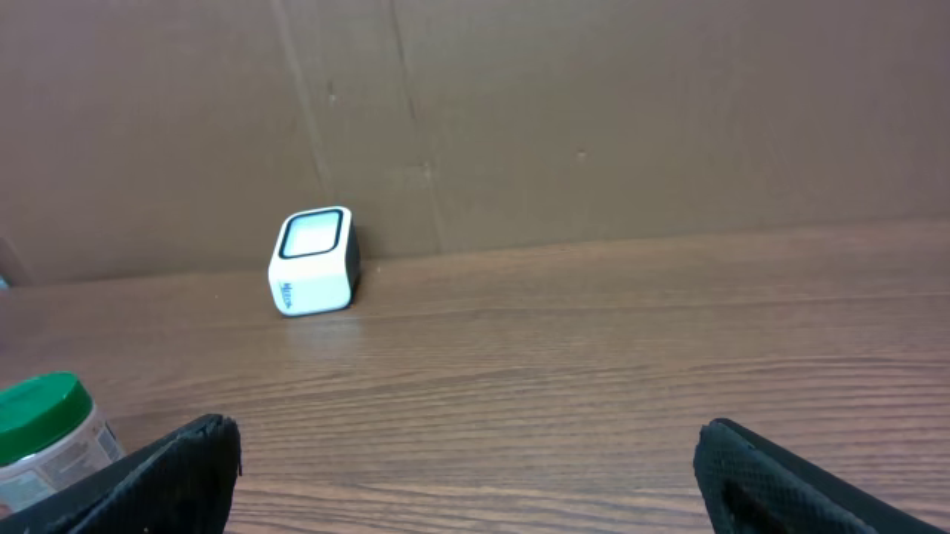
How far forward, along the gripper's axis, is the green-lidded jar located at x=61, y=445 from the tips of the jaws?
About 166mm.
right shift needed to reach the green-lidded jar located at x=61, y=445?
No.
